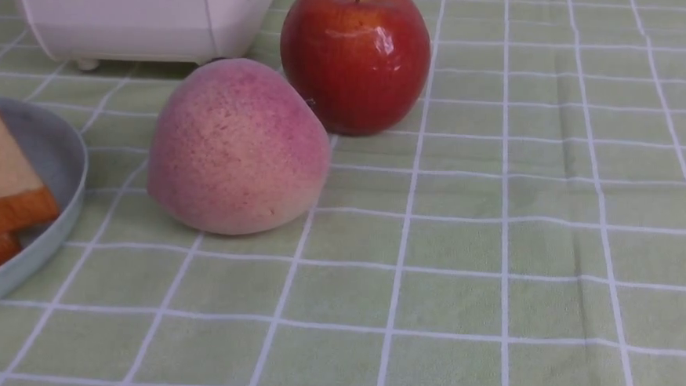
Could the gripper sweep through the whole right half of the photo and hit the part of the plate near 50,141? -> no
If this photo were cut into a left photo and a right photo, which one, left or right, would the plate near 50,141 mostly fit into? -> left
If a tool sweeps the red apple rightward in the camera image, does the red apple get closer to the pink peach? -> no
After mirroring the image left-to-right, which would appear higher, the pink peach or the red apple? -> the red apple
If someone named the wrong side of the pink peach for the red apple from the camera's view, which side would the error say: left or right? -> left
